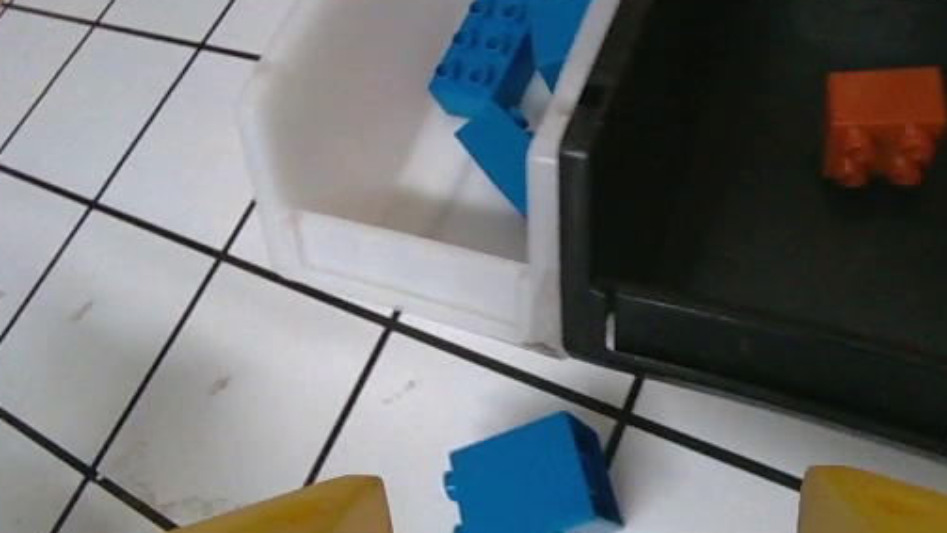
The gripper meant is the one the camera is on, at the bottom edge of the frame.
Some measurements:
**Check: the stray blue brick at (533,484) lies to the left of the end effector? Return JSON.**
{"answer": true}

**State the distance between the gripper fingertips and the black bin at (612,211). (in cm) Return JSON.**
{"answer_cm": 12.1}

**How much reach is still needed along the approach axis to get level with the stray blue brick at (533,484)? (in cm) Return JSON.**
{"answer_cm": 8.8}

